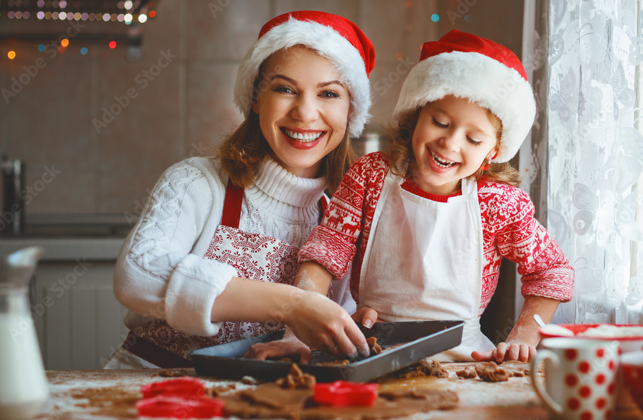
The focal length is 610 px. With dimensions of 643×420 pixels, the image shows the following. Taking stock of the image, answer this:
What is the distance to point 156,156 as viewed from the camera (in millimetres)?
2773

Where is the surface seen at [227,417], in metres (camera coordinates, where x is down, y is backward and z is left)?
(0.25, -0.74, 0.11)

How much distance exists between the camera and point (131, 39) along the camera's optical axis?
8.83 ft

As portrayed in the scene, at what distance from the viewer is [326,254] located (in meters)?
1.20

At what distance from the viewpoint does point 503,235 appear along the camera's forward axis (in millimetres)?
1231

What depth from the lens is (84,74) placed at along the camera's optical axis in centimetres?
270

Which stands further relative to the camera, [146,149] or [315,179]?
[146,149]

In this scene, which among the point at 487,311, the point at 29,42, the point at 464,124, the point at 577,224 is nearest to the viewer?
the point at 464,124

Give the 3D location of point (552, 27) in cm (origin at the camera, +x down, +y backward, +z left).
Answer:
(-45, -150, -57)

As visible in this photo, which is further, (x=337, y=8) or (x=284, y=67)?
(x=337, y=8)

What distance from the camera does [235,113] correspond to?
280 centimetres

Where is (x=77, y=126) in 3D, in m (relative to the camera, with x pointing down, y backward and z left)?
(-0.37, -2.71, 1.08)

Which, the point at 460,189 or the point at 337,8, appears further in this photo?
the point at 337,8

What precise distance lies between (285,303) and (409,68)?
209 centimetres

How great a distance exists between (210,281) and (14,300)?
33 centimetres

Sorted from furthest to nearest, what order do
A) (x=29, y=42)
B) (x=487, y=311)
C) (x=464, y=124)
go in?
(x=29, y=42)
(x=487, y=311)
(x=464, y=124)

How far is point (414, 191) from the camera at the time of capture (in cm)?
125

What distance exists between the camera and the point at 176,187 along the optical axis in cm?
128

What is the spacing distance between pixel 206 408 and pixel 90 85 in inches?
90.3

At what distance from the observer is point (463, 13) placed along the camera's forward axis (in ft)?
8.11

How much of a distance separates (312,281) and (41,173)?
196 centimetres

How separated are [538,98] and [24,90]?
2.16m

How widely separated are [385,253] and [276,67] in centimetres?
46
